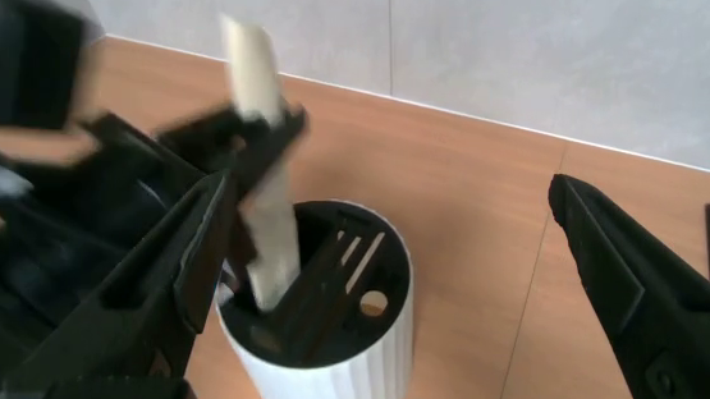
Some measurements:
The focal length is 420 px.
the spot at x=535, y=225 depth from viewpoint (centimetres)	52
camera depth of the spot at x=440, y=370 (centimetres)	42
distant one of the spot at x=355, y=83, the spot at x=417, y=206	spot at x=355, y=83
